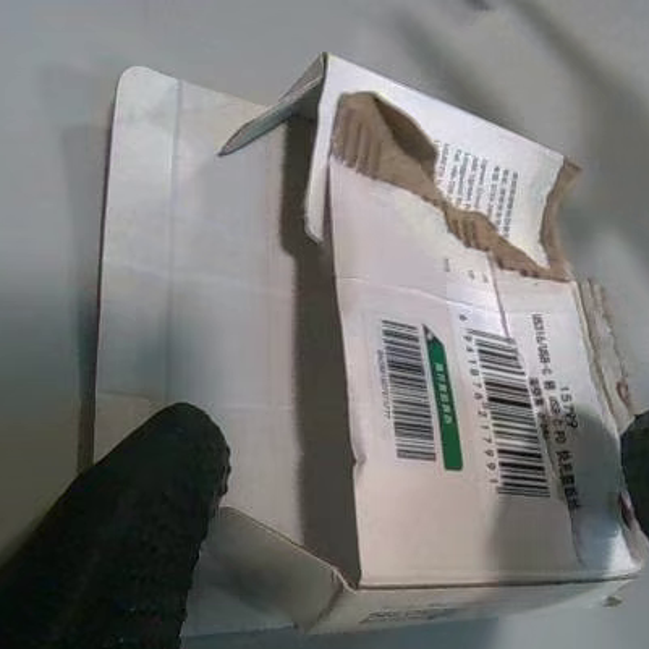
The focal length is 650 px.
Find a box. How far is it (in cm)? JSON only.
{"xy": [295, 290], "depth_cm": 12.0}
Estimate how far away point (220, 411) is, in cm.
10.6
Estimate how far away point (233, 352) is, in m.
0.110
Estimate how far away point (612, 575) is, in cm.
10.6
